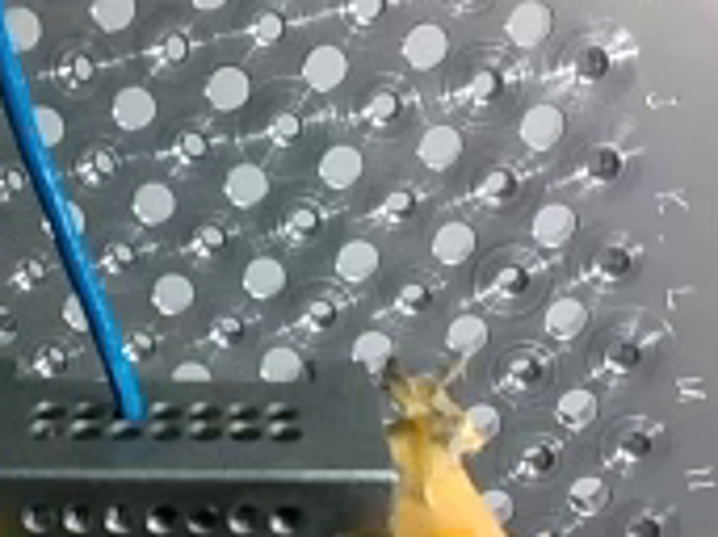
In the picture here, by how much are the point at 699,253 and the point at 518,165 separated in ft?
0.14

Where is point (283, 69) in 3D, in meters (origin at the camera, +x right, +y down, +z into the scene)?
(-0.016, -0.041, 0.263)

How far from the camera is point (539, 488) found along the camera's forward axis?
28.3cm

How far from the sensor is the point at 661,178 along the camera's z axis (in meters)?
0.27

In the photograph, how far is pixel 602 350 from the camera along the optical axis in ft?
0.91

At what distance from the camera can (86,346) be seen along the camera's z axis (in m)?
0.27

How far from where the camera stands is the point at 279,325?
10.79 inches

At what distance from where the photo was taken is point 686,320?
0.28m

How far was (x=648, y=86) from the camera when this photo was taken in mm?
267

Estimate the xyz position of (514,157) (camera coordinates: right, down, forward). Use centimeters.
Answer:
(3.1, -2.2, 26.9)

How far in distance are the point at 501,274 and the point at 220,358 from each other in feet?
0.20

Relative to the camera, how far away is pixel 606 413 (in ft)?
0.92

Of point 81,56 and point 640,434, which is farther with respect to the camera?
point 640,434

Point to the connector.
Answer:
(161, 450)

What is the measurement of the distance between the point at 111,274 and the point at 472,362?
0.08m
